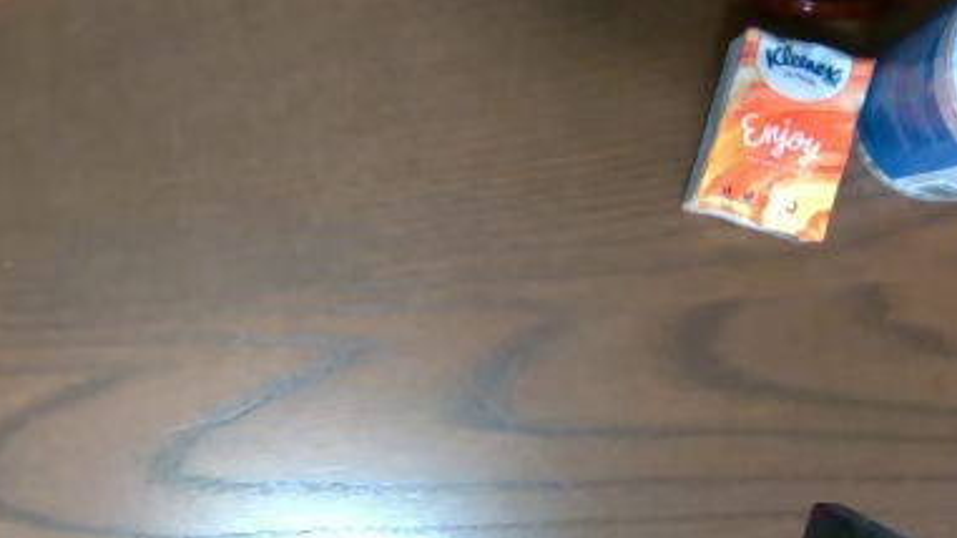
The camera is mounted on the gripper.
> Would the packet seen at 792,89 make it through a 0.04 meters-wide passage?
No
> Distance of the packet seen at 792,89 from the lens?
0.310 meters
